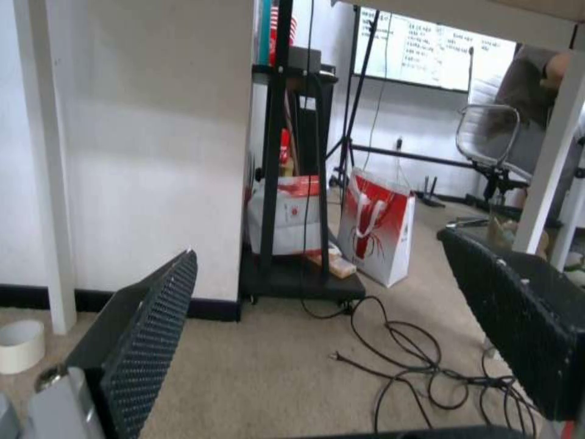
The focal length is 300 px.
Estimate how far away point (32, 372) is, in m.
0.625
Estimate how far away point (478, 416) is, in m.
0.686
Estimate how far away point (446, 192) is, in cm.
305.9
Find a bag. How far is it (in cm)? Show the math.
Location: (375, 236)
Edges: (341, 222), (411, 234)
Size in pixels = √((411 - 341)² + (234 - 222)²) = 71 px
Actual size ≈ 29.8 cm
Distance = focal length × actual size / size in pixels = 300 × 29.8 / 71 = 125.9 cm
